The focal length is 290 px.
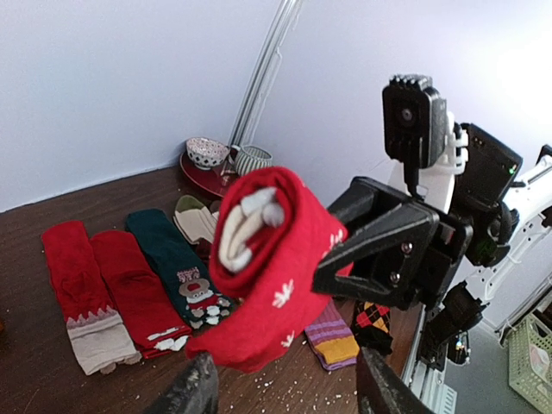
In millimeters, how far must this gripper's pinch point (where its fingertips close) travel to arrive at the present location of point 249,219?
53

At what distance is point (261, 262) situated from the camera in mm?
94

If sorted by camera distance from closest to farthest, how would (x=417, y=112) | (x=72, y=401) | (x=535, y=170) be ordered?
(x=417, y=112)
(x=72, y=401)
(x=535, y=170)

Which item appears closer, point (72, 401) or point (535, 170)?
point (72, 401)

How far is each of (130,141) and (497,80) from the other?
0.861m

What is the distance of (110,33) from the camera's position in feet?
1.292

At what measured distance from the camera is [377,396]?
6.9 centimetres

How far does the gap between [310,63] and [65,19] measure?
62.2 cm

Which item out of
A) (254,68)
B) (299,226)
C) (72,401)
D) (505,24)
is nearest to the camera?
(299,226)

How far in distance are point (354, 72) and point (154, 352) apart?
746 mm

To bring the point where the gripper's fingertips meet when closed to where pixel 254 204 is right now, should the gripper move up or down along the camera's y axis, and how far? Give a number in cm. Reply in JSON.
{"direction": "up", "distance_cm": 5.6}

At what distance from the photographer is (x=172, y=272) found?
1.389 ft

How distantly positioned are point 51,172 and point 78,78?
7.59 inches

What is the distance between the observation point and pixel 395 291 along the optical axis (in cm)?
16.7

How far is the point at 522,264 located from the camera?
0.579 metres

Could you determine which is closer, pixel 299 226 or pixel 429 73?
pixel 299 226

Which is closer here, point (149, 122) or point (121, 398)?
point (121, 398)

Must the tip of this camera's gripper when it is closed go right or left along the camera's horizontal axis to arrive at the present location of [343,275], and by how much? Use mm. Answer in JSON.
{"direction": "right", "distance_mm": 32}

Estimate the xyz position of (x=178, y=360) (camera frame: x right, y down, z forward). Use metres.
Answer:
(-0.138, 0.190, 0.333)

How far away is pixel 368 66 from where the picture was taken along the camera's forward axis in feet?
2.157

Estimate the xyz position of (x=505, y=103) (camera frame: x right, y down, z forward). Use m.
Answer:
(0.512, -0.257, 0.500)

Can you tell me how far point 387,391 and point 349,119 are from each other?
74.5 centimetres

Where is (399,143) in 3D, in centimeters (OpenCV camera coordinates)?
(7.1, -4.4, 16.5)

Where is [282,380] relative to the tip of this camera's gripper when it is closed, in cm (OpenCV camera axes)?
(-0.3, 18.0, 27.1)

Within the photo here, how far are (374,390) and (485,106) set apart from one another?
2.316 ft

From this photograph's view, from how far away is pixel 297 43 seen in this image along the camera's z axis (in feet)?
2.423

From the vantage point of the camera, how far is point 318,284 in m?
0.136
